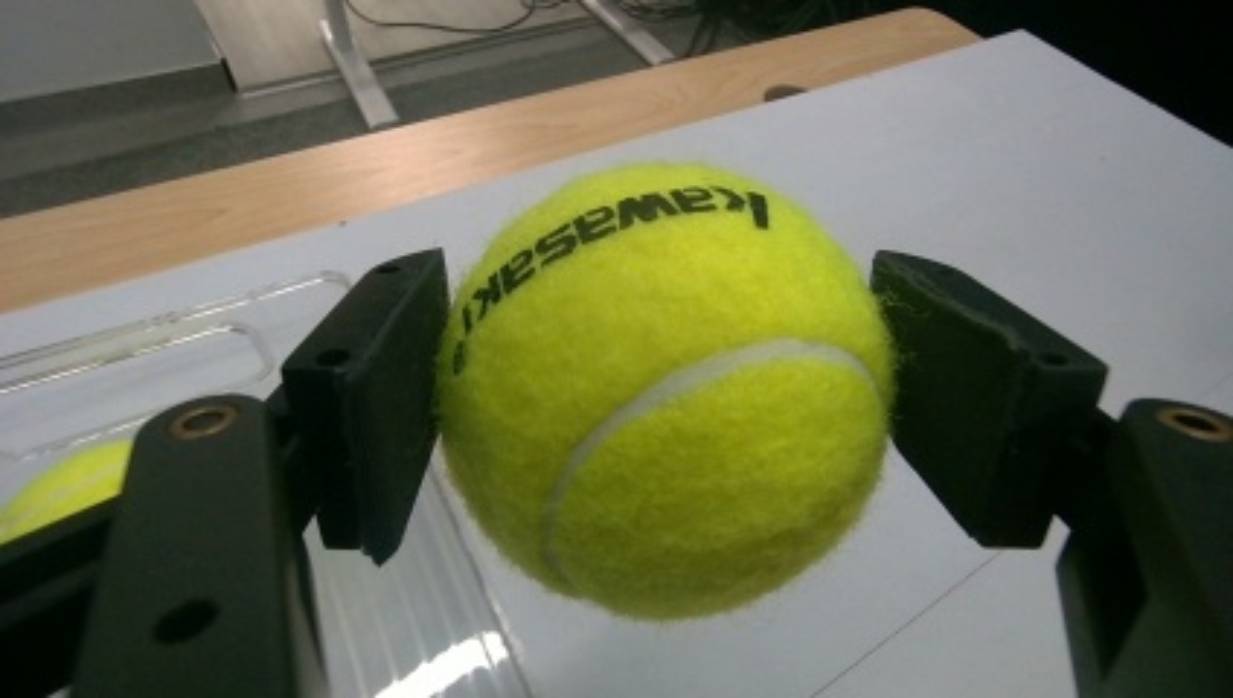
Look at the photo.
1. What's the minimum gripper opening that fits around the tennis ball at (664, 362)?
About 6.8 cm across.
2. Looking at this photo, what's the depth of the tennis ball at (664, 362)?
Close to 7.7 cm.
